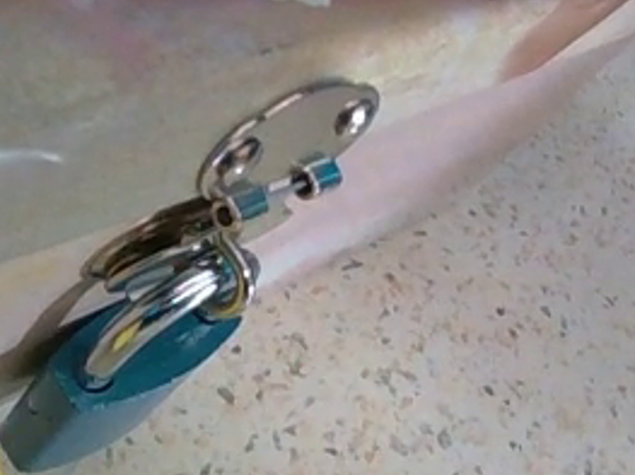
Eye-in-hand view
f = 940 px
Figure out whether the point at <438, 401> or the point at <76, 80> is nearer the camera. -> The point at <76, 80> is closer.
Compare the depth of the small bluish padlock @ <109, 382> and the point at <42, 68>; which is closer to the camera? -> The point at <42, 68>.
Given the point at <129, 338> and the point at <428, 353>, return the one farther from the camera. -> The more distant is the point at <428, 353>.
